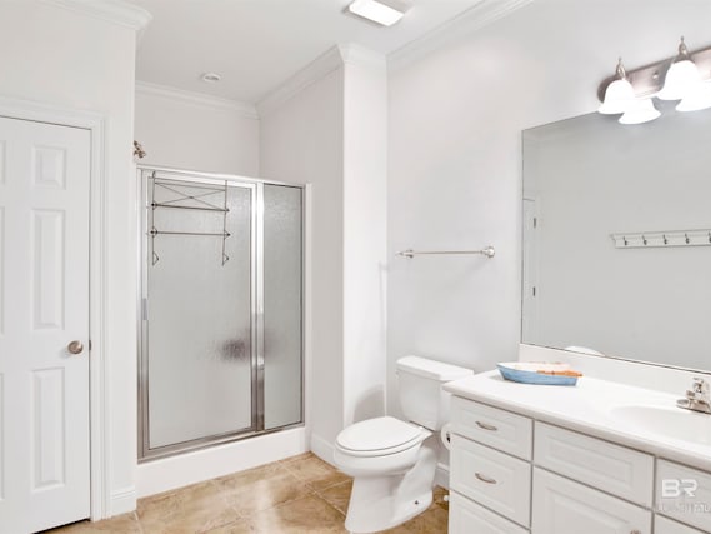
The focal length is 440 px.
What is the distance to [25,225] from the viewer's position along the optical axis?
2001mm

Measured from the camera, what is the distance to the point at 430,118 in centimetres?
261

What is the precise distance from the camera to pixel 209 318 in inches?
105

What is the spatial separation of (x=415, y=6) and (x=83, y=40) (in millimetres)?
1696

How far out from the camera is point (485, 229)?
231cm

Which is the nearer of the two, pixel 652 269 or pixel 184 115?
pixel 652 269

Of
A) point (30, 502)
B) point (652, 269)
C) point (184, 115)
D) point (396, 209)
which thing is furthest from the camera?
point (184, 115)

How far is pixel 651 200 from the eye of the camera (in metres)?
1.72

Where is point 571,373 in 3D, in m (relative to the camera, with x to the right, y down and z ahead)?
(0.87, 0.43, 1.77)

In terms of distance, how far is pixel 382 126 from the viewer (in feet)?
9.48

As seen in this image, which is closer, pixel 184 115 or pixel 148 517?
pixel 148 517

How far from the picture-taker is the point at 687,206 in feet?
5.33

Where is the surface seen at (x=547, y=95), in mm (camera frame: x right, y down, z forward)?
(894, -797, 2052)

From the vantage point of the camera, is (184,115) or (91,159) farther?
(184,115)

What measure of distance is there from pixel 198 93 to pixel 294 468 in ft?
9.47

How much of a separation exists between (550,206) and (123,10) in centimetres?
234

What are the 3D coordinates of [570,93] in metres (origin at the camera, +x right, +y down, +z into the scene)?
(0.96, -0.78, 1.97)

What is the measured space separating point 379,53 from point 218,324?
6.60ft

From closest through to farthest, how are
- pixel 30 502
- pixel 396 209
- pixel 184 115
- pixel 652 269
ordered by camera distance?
pixel 652 269, pixel 30 502, pixel 396 209, pixel 184 115

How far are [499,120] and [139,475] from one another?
8.96 feet

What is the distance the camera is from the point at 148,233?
2.46m

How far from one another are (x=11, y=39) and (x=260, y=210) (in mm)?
1481

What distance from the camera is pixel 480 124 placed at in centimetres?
234
